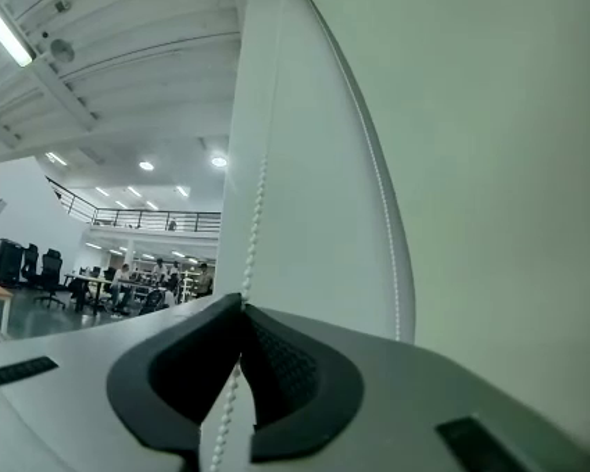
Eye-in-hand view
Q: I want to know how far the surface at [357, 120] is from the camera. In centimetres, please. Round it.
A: 30
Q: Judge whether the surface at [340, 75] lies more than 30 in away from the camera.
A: No
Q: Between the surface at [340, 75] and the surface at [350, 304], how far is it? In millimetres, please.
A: 376
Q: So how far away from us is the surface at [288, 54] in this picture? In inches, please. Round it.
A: 13
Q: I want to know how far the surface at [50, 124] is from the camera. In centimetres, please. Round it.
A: 110
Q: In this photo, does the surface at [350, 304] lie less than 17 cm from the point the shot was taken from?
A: No
